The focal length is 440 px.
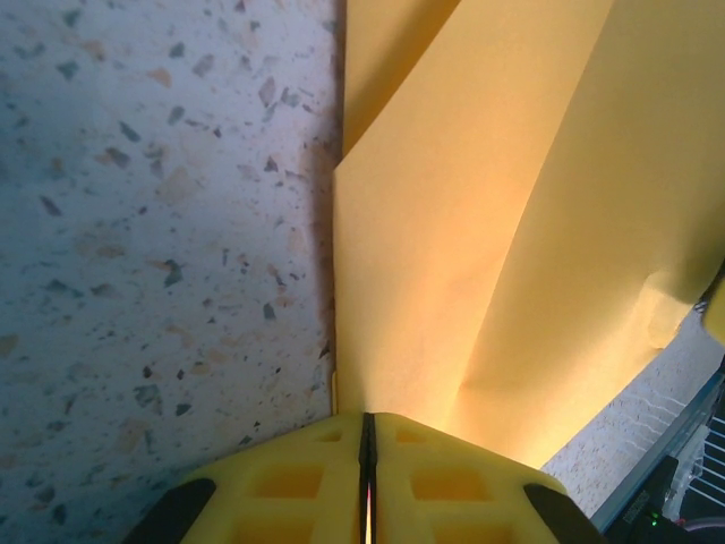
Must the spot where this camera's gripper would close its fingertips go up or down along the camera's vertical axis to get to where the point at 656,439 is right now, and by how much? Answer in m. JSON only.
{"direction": "down", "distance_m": 0.101}

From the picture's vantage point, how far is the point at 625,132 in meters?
0.10

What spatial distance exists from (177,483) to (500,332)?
78 mm

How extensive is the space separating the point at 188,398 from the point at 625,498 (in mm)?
390

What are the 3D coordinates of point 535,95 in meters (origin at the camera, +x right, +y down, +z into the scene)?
(0.035, -0.035, 0.089)

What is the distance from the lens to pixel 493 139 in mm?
85

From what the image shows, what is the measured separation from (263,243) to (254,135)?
0.051 ft

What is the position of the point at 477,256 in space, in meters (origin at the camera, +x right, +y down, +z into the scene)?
(0.025, -0.003, 0.096)

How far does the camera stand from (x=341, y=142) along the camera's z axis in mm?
71

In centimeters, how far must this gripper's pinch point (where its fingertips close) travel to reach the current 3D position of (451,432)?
3.4

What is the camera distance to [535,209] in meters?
0.10

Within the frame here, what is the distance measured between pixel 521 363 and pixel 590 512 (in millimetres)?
223

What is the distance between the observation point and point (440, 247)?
0.285ft

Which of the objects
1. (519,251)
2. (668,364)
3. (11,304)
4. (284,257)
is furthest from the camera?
(668,364)

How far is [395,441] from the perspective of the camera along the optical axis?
75mm

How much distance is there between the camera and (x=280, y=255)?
0.227 ft

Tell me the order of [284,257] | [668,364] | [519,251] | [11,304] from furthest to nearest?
[668,364] > [519,251] > [284,257] > [11,304]

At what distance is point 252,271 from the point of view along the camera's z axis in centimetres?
6.7

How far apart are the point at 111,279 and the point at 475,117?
2.55 inches

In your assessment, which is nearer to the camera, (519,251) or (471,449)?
(471,449)

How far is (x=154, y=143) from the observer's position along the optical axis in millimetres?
53

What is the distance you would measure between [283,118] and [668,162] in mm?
94

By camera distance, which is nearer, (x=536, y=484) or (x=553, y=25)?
(x=536, y=484)

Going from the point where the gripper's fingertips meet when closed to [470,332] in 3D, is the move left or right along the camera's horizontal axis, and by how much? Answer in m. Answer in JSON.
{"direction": "right", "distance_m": 0.025}

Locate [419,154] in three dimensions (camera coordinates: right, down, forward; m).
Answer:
(0.010, -0.020, 0.076)

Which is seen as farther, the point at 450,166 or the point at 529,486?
the point at 450,166

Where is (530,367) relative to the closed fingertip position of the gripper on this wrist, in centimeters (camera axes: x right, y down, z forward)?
(4.3, -0.9, 2.1)
